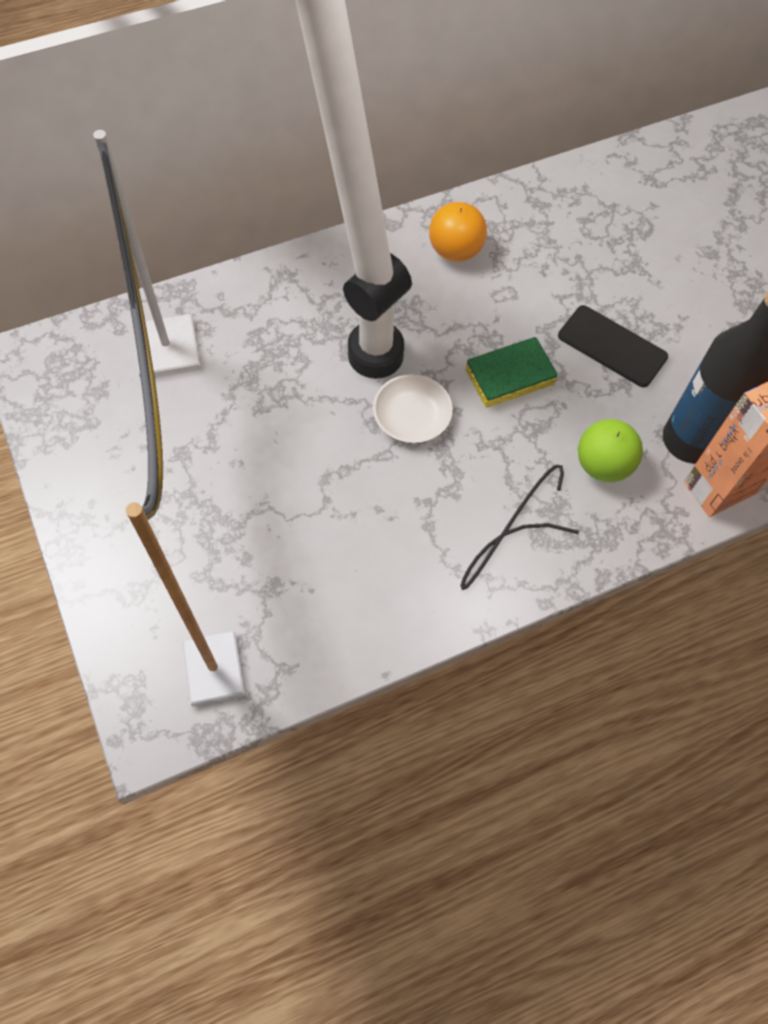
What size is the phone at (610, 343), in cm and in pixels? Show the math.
Actual span ≈ 14.0 cm
Edges: (568, 319), (657, 371)
Span in pixels = √((657 − 568)² + (371 − 319)²) = 103 px
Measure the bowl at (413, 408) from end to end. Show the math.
Actual span ≈ 10.1 cm
Edges: (373, 408), (451, 408)
Span in pixels = 451 − 373 = 78 px
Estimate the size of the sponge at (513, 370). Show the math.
Actual span ≈ 10.8 cm
Edges: (474, 384), (548, 358)
Span in pixels = √((548 − 474)² + (384 − 358)²) = 78 px
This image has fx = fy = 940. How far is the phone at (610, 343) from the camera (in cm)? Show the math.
Distance from the camera = focal length × actual span ÷ span in pixels = 940 × 14.0 ÷ 103 = 127.8 cm
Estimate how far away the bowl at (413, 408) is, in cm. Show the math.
Distance from the camera = focal length × actual span ÷ span in pixels = 940 × 10.1 ÷ 78 = 121.7 cm
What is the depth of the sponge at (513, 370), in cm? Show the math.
Distance from the camera = focal length × actual span ÷ span in pixels = 940 × 10.8 ÷ 78 = 130.2 cm
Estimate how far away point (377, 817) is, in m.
1.840
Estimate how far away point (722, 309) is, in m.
1.318
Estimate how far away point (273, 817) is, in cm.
183.6
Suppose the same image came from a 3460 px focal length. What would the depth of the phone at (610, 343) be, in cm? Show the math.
Distance from the camera = focal length × actual span ÷ span in pixels = 3460 × 14.0 ÷ 103 = 470.3 cm
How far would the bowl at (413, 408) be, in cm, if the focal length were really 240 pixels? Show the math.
Distance from the camera = focal length × actual span ÷ span in pixels = 240 × 10.1 ÷ 78 = 31.1 cm
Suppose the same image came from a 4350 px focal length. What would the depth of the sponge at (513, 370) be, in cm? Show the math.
Distance from the camera = focal length × actual span ÷ span in pixels = 4350 × 10.8 ÷ 78 = 602.3 cm
